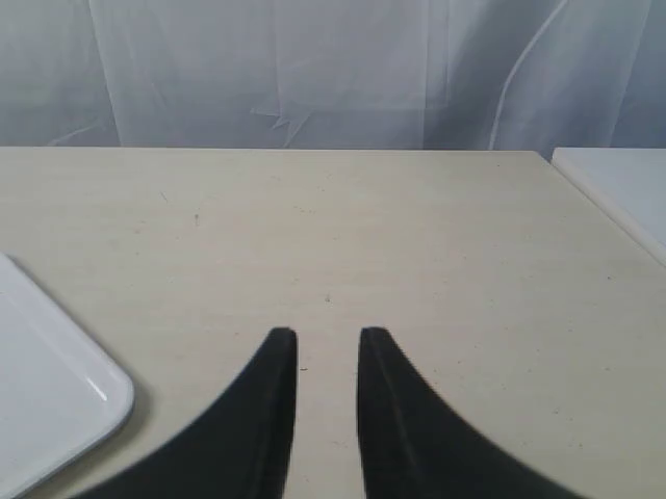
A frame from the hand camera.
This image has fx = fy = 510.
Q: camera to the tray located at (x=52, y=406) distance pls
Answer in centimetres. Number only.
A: 31.6
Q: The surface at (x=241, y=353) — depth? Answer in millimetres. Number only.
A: 363
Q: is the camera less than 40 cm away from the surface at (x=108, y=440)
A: Yep.
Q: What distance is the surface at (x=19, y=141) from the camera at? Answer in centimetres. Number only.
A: 79.9
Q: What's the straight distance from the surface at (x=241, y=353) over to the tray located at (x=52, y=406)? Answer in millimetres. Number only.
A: 119
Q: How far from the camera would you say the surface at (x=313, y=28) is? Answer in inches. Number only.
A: 28.1
